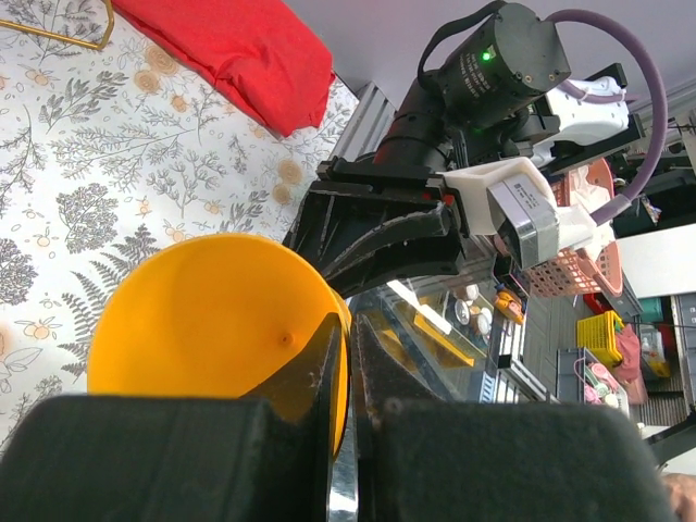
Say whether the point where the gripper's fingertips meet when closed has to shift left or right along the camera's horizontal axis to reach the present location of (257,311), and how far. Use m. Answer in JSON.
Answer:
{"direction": "left", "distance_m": 0.033}

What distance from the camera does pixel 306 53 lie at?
24.56 inches

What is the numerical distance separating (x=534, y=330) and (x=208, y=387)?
3124 millimetres

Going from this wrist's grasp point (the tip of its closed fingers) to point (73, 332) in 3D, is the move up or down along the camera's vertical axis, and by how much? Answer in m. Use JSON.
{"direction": "down", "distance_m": 0.040}

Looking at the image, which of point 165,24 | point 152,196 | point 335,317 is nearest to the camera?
point 335,317

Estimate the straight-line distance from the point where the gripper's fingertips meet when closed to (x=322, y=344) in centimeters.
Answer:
4.0

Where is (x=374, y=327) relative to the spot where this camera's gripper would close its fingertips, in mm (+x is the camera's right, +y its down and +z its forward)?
(39, 72, 476)

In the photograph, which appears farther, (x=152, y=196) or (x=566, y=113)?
(x=152, y=196)

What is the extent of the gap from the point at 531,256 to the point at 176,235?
0.37 meters

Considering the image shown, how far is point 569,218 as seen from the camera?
23.0 centimetres

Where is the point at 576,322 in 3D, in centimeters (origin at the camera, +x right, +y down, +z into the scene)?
(190.5, 46.8, 352.6)

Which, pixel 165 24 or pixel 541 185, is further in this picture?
pixel 165 24

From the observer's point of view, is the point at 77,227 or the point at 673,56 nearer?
the point at 77,227

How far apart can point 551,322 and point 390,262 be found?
3.29 meters

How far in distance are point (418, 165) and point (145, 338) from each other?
0.663 ft

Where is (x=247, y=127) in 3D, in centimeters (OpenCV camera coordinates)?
(-13.7, -18.5, 56.1)

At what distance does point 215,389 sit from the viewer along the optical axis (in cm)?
15.9

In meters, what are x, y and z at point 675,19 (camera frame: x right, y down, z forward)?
(0.456, -0.347, 0.586)

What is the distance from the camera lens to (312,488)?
0.06 metres

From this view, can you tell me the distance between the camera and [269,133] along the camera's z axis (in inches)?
23.02

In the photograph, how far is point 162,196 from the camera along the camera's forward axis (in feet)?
1.51

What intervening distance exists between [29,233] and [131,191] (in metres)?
0.10

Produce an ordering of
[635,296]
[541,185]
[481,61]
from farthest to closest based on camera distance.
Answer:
[635,296]
[481,61]
[541,185]

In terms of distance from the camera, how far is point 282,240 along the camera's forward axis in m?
0.56

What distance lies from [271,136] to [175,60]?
0.15 meters

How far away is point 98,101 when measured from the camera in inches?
17.23

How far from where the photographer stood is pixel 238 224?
1.694 feet
